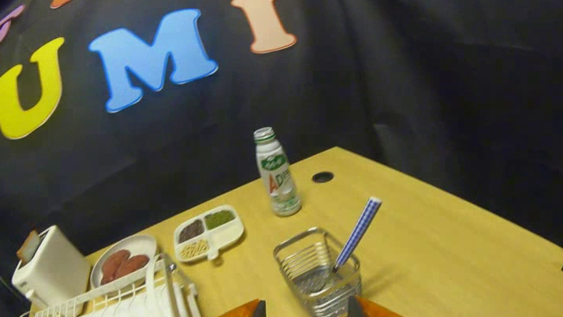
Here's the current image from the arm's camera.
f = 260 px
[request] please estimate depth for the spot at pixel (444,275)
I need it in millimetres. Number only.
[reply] 266
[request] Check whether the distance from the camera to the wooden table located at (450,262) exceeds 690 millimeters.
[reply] no
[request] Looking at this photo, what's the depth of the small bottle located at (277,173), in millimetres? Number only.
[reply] 479
